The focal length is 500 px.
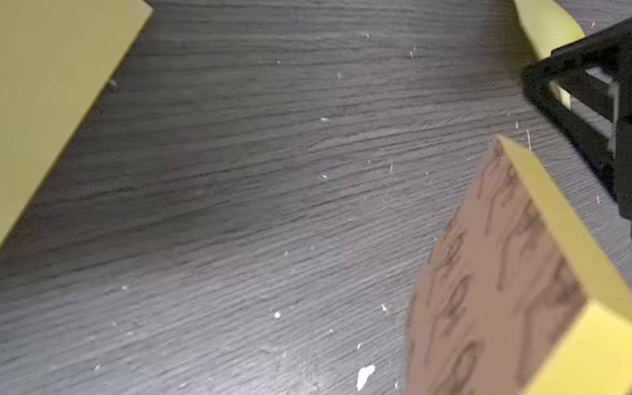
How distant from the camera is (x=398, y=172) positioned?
21.0cm

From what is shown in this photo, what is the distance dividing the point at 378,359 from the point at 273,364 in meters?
0.05

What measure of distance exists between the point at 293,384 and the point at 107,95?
0.342 feet

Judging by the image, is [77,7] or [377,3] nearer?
[77,7]

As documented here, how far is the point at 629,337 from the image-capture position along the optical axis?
0.144 ft

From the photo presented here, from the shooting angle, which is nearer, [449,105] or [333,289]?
[333,289]

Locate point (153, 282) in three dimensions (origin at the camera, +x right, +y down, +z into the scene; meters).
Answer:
(-0.045, 0.024, 0.157)

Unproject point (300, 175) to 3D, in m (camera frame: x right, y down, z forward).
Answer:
(-0.004, -0.007, 0.184)

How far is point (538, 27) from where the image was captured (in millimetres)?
255

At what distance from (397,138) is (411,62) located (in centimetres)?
3.1

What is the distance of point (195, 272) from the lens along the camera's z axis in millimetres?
164

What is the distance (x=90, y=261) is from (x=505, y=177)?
0.375ft

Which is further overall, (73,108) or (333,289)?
(333,289)

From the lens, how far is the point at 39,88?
13.3 cm

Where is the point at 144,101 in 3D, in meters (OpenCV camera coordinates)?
(-0.046, -0.024, 0.157)

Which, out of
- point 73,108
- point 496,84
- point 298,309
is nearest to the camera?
point 73,108

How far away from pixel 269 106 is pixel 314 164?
24mm

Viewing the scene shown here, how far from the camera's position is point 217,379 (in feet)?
0.55

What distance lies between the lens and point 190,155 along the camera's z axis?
164 mm

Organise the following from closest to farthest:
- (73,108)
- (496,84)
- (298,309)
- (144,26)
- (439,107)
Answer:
1. (73,108)
2. (144,26)
3. (298,309)
4. (439,107)
5. (496,84)

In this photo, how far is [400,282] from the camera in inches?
8.34

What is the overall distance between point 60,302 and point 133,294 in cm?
1.7

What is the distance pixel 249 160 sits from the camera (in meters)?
0.17
